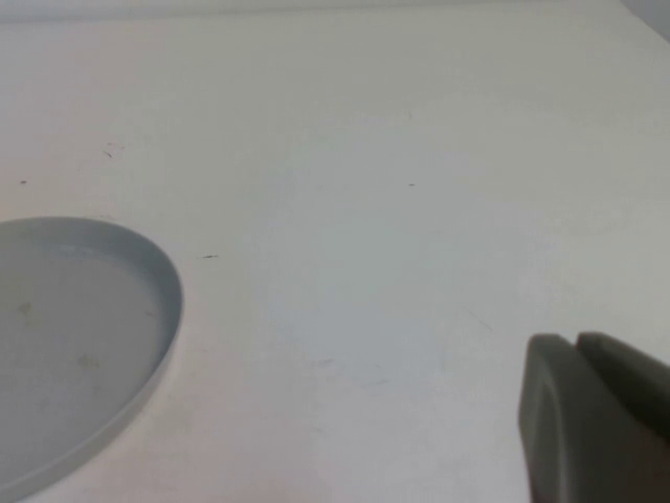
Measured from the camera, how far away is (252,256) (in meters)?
0.377

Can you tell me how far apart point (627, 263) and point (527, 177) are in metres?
0.099

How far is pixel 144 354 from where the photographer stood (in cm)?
31.1

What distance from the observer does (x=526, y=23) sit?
662mm

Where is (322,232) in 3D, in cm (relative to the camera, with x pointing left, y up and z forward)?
(0.6, 2.1, 39.4)

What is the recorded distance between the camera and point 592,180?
433mm

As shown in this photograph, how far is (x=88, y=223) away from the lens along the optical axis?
381 mm

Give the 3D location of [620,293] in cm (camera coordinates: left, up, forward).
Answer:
(-15.6, -1.6, 34.8)

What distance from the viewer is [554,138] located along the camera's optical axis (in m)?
0.478

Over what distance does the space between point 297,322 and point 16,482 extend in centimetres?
14.6

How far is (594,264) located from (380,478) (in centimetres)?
18.8

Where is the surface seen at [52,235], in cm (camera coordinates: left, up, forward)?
(16.5, 1.8, 37.8)

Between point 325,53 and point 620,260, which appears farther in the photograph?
point 325,53

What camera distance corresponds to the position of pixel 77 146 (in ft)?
1.579

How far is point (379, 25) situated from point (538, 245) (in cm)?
37.6

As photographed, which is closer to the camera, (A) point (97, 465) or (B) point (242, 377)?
(A) point (97, 465)

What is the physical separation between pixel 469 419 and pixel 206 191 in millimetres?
239

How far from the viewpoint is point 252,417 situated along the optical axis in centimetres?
28.8

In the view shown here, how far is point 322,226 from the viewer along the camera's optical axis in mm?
398

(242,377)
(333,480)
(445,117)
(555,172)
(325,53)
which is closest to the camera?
(333,480)

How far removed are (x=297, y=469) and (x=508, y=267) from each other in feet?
0.568

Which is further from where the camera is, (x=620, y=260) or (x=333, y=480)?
(x=620, y=260)

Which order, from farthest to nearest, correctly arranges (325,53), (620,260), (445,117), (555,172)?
(325,53)
(445,117)
(555,172)
(620,260)
